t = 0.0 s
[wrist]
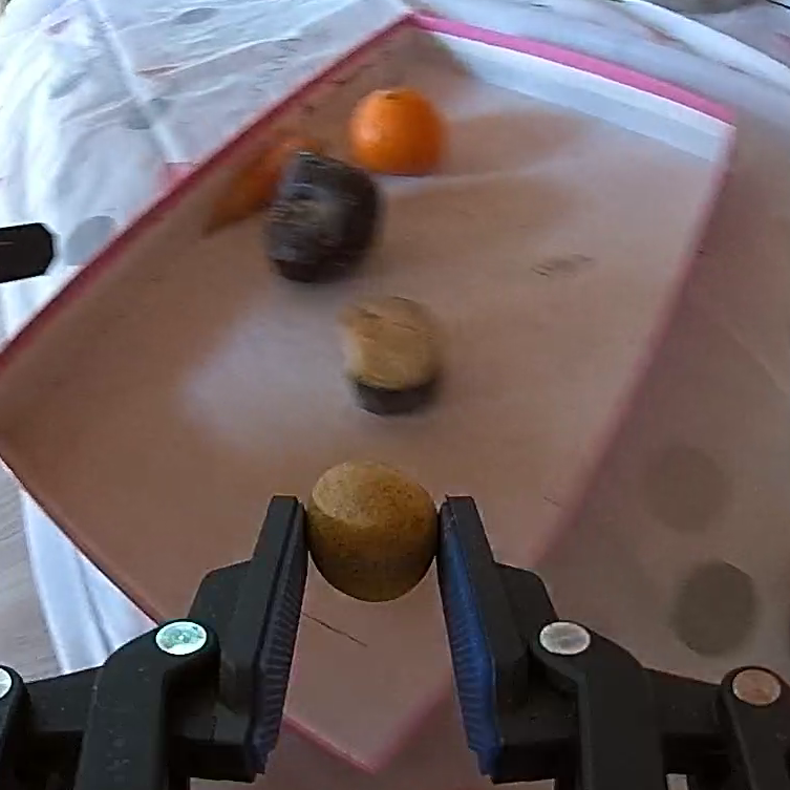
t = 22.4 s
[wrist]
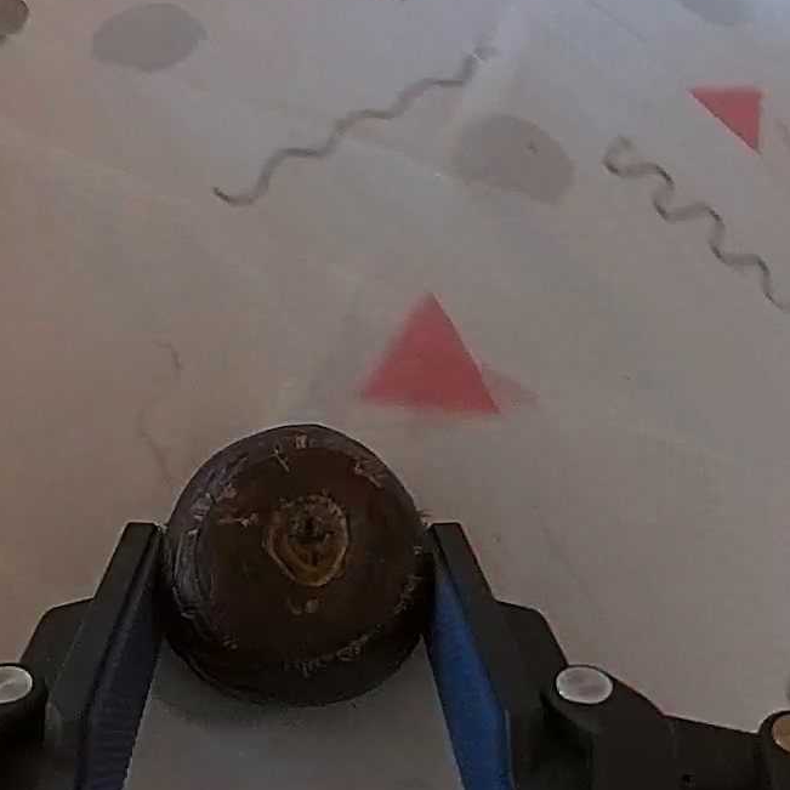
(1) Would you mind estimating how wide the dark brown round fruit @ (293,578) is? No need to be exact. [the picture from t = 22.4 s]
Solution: 4 centimeters
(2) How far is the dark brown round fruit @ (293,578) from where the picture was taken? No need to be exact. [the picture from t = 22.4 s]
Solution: 10 centimeters
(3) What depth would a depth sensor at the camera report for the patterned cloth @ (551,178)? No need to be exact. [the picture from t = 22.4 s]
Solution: 16 centimeters
